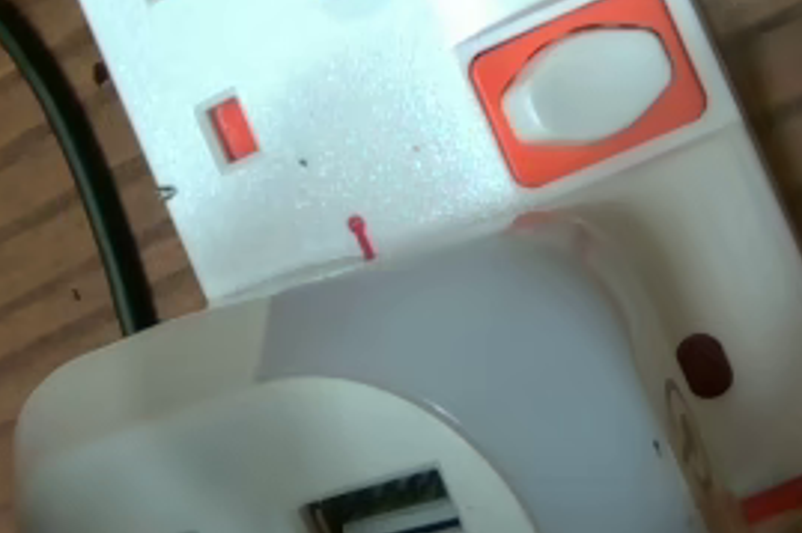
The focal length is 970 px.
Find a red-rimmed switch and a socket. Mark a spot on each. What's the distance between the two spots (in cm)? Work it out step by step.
Red-rimmed switch: at (585, 90), depth ≈ 10.2 cm
Socket: at (344, 40), depth ≈ 10.9 cm
Gap across the image ≈ 2.6 cm
Depth gap = 10.9 − 10.2 = 0.7 cm
Distance = √(gap across the image² + depth gap²) = √(2.6² + 0.7²) = 2.7 cm
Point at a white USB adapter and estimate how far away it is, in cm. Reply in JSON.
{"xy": [374, 471], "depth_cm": 7.8}
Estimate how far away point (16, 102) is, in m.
0.160
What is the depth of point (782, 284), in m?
0.101
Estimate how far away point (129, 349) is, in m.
0.096
